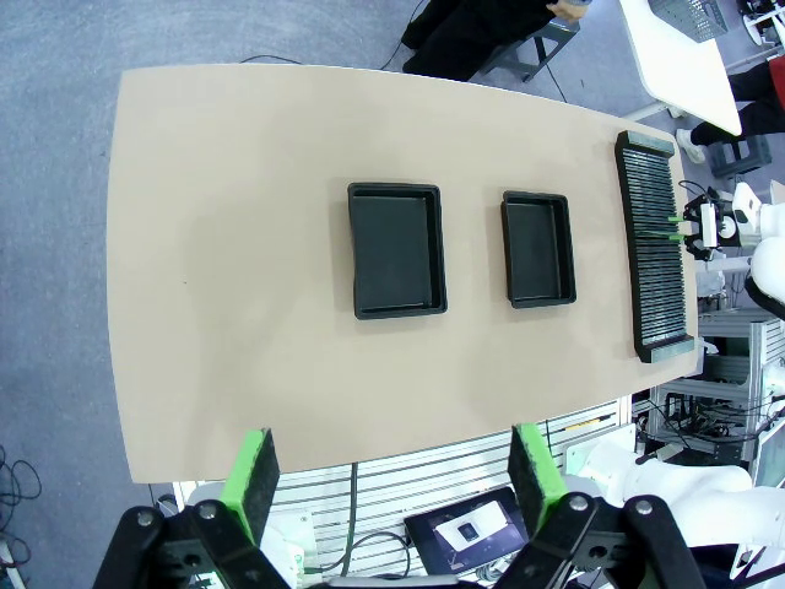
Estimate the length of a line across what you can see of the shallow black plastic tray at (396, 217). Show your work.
Actual size ≈ 18.8 cm
Edges: (393, 184), (401, 315)
Apparent size = √((401 − 393)² + (315 − 184)²) = 131 px
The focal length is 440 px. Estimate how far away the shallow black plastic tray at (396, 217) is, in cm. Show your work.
Distance = focal length × actual size / apparent size = 440 × 18.8 / 131 = 63.1 cm
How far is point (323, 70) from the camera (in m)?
0.608
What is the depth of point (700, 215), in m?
0.641
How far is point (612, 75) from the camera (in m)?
2.097
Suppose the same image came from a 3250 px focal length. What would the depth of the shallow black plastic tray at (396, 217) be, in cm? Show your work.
Distance = focal length × actual size / apparent size = 3250 × 18.8 / 131 = 466.4 cm
